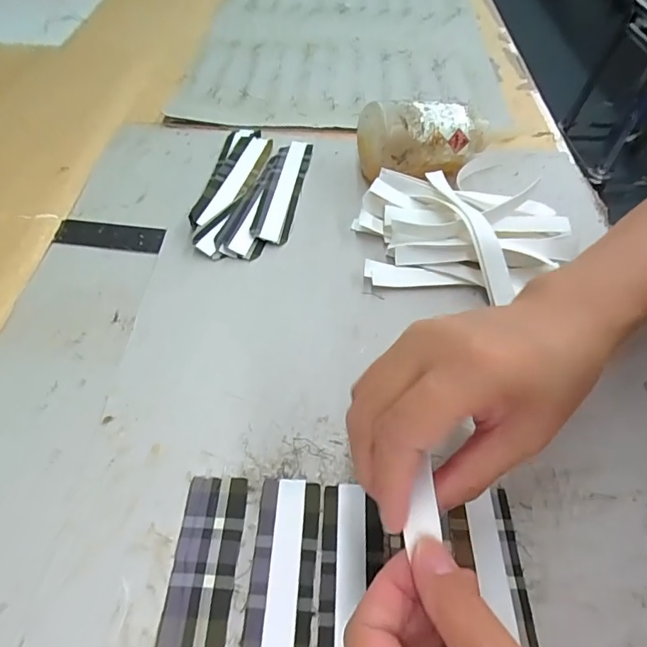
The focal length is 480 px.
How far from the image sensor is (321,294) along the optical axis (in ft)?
1.182

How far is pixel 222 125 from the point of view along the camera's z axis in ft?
1.610

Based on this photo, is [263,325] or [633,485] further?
[263,325]

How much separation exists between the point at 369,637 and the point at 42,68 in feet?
2.196

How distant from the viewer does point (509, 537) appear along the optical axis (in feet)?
0.821

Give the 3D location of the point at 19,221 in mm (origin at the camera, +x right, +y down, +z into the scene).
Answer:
(-249, -83, 390)

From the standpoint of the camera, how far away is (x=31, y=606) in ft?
0.752

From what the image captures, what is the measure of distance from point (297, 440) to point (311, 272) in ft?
0.469

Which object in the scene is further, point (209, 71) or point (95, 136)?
point (209, 71)

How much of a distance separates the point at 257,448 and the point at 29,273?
0.227 metres

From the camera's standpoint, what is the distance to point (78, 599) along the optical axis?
0.231m

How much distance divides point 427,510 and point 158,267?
27.4cm

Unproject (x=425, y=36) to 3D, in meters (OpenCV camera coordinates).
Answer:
(0.145, -0.408, 0.677)

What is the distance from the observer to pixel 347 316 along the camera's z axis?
1.138 feet

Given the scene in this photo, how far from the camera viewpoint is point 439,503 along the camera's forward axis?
19.4cm

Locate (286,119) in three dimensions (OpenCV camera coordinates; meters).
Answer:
(-0.039, -0.216, 0.505)

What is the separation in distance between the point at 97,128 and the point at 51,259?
187 millimetres

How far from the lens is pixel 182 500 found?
0.261 m

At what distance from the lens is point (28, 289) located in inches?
13.79

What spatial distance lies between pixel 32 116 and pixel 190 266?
0.946 feet

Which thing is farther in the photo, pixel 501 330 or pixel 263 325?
pixel 263 325

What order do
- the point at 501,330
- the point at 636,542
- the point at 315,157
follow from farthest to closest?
1. the point at 315,157
2. the point at 636,542
3. the point at 501,330

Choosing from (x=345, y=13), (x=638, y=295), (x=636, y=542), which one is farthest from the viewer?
(x=345, y=13)
